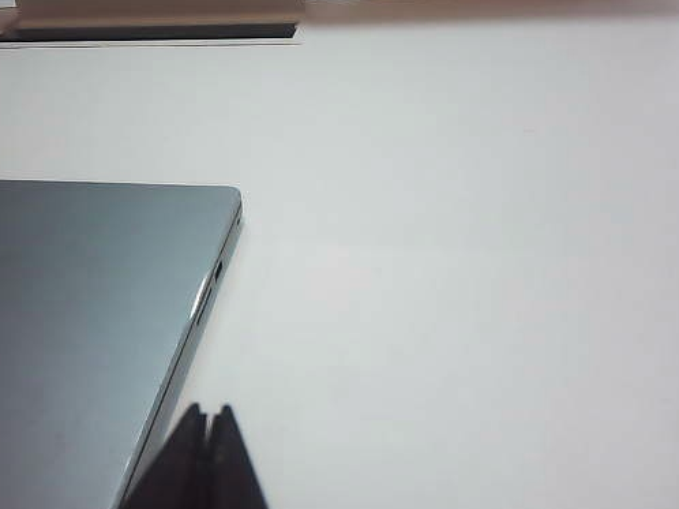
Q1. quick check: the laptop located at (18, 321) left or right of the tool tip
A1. left

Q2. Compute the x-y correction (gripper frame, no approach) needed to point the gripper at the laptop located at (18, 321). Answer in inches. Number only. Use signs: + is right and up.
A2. (-4.4, -4.8)

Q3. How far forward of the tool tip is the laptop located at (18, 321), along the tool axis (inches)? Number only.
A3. 5.9

